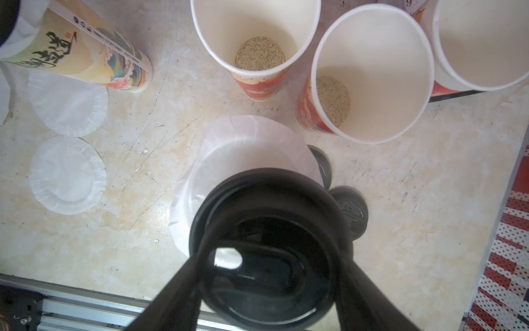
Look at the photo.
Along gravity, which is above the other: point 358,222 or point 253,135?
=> point 253,135
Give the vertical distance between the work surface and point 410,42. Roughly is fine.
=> 0.17 m
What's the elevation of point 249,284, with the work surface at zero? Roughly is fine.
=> 0.22 m
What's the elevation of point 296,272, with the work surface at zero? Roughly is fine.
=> 0.22 m
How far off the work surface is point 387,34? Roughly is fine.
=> 0.16 m
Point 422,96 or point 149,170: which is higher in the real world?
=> point 422,96
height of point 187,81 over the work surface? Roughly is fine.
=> 0.00 m
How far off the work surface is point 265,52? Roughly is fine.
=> 0.05 m
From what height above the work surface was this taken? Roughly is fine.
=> 0.30 m
